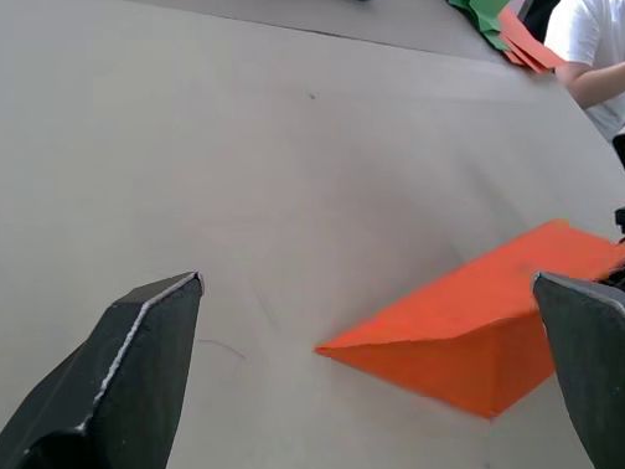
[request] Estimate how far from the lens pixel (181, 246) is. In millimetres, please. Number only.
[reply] 199
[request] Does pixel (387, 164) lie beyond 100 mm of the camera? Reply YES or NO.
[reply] YES
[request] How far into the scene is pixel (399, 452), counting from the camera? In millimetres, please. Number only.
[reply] 193
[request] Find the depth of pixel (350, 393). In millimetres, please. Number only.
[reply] 198
